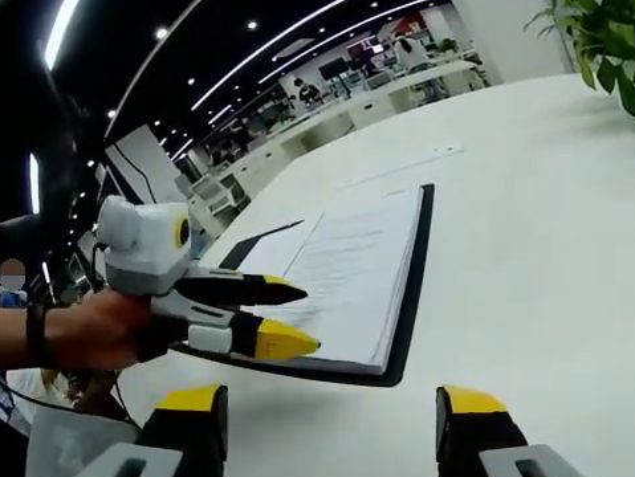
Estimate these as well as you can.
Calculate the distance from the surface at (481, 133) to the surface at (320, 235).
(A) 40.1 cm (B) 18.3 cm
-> A
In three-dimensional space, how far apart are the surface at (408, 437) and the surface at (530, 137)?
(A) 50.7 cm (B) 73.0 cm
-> A
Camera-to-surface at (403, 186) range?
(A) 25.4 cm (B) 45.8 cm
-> B
